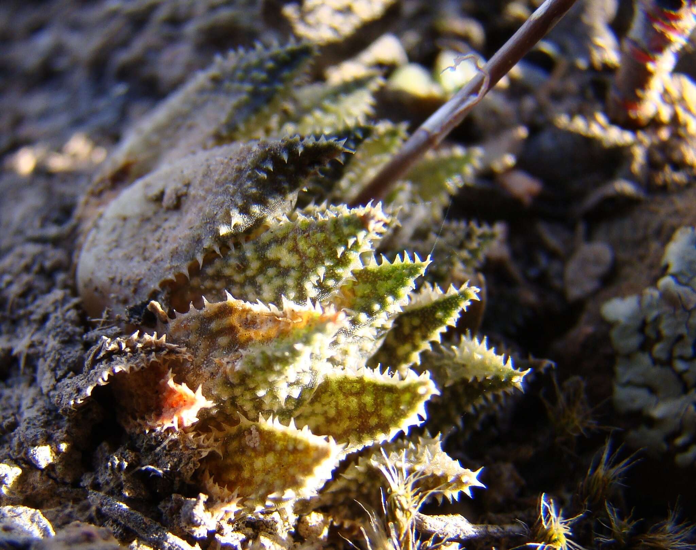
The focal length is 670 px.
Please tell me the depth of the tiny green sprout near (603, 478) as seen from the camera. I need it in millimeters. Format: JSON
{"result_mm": 55}

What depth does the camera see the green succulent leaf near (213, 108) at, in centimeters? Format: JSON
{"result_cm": 6.6}

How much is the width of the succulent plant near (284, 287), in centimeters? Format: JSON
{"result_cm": 3.6}

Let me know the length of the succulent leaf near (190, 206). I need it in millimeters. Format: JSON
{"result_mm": 24}

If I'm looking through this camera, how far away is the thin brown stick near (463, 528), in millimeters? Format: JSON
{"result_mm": 52}

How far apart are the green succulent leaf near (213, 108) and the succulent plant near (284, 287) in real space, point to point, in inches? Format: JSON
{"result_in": 1.0}

